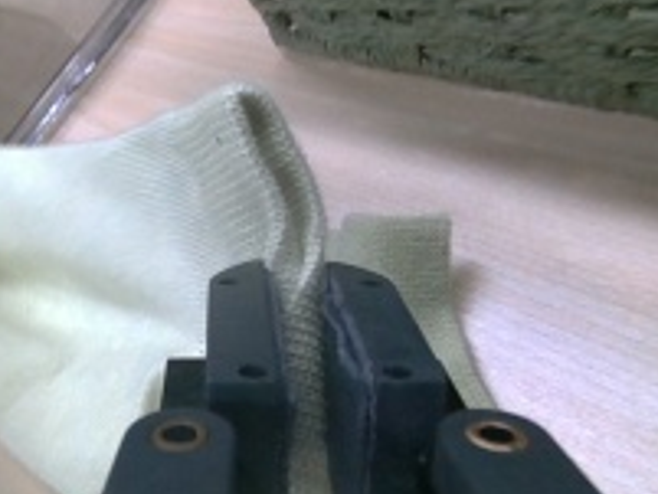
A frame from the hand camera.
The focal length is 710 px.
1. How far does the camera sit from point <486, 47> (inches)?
About 7.2 inches.
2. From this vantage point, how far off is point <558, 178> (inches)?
About 6.9 inches.
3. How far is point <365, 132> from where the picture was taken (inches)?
About 8.2 inches.
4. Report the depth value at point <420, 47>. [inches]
About 7.9 inches.
